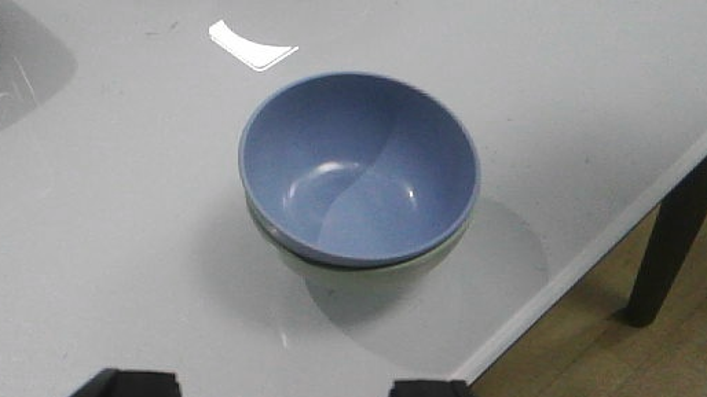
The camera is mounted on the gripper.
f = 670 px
Query: check: width of the blue bowl seen at (359, 169) < 2 inches?
Result: No.
Query: What distance is the blue bowl seen at (359, 169) from the camera at? Give it in inches. No need to be exact.
Result: 17 inches.
